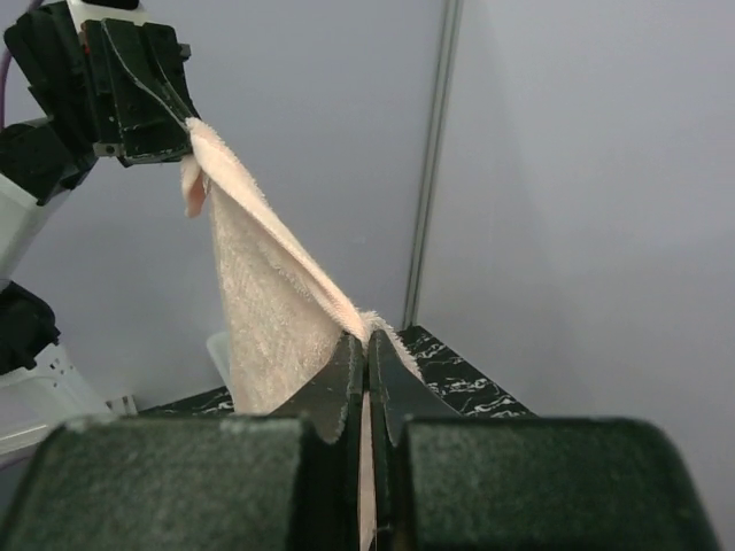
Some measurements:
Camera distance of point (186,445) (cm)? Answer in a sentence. In camera coordinates, point (186,445) has a depth of 3.3cm.
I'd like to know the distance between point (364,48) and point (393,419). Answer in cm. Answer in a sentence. The segment joining point (364,48) and point (393,419) has a length of 95.5cm.
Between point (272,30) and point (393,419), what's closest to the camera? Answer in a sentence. Comparing point (272,30) with point (393,419), the nearer to the camera is point (393,419).
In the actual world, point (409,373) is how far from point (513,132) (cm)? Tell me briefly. Straight-line distance, point (409,373) to point (513,132): 89.5cm.
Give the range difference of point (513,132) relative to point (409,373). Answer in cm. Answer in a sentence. With point (409,373) set to zero depth, point (513,132) sits at 79.1cm.
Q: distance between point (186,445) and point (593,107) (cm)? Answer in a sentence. The Euclidean distance from point (186,445) to point (593,107) measures 87.2cm.
